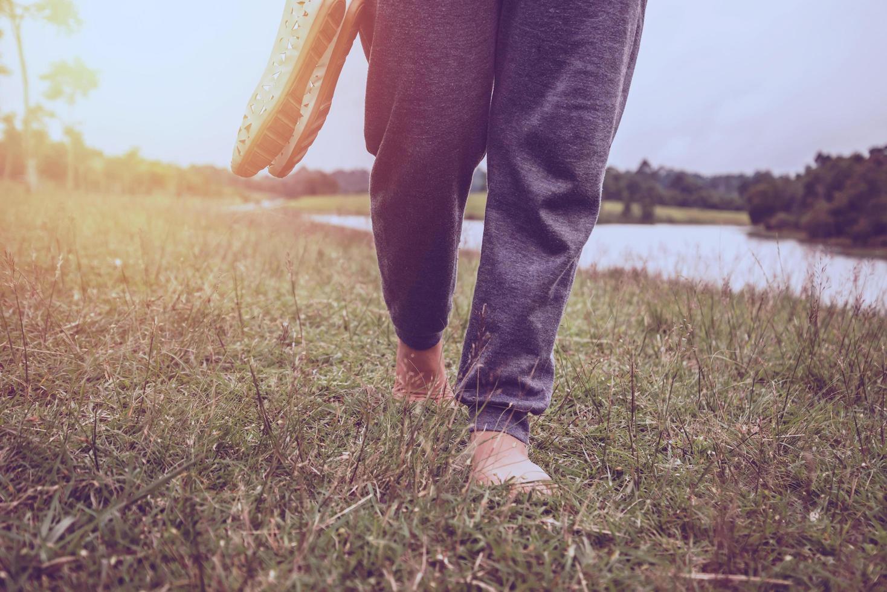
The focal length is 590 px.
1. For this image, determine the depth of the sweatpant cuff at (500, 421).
Maybe 35.7 inches.
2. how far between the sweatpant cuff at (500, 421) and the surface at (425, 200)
The distance is about 14.3 inches.
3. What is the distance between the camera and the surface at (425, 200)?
Roughly 36.3 inches from the viewpoint.
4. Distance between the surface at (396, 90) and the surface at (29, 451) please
About 28.3 inches apart.
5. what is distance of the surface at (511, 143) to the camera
34.5 inches.
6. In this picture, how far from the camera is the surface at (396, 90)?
About 34.2 inches.
